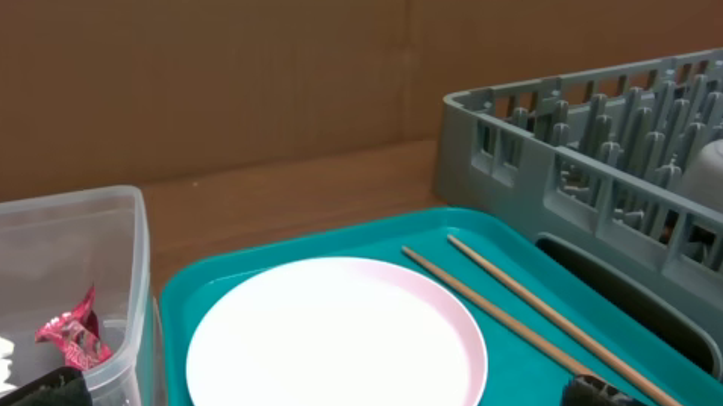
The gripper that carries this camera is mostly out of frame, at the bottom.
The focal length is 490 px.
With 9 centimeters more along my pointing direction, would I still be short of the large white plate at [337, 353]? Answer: yes
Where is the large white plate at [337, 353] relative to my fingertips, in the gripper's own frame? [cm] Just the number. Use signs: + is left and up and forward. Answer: (-0.7, -14.9, 18.2)
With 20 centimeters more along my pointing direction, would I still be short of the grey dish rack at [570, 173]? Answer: yes
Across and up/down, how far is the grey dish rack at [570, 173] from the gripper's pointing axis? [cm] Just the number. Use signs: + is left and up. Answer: (-19.6, -6.6)
